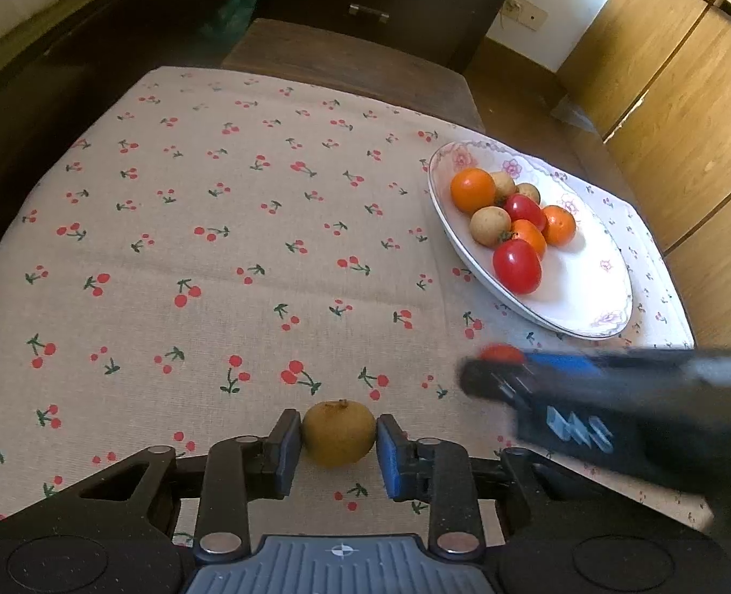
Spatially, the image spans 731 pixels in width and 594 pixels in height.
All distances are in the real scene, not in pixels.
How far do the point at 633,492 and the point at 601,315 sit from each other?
0.424 feet

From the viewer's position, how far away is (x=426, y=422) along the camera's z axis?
0.624 feet

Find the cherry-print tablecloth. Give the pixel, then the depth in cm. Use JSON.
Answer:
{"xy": [214, 268], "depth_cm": 19.5}

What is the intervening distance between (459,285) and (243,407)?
0.499 ft

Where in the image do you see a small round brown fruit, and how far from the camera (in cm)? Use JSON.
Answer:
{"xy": [338, 439], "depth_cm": 14.0}

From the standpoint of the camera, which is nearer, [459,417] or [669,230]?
[459,417]

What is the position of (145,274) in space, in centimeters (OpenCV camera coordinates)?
(-10.8, -1.3, 17.8)

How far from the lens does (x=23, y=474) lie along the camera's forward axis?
4.21 inches

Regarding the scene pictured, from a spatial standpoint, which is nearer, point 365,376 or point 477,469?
point 477,469

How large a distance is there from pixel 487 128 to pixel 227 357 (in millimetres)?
979

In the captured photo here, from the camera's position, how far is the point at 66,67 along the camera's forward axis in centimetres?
19.8

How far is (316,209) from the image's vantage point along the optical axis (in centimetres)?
24.6

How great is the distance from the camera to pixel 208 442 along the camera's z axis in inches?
5.85

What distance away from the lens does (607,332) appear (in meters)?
0.231

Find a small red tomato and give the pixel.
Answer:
[500, 352]

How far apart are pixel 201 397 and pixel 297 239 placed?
10.5 centimetres

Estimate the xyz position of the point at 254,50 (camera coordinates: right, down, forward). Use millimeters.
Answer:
(-108, -254, 346)

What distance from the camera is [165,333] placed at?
0.167 metres

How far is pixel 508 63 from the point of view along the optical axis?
1154 millimetres

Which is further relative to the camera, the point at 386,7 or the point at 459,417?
the point at 386,7
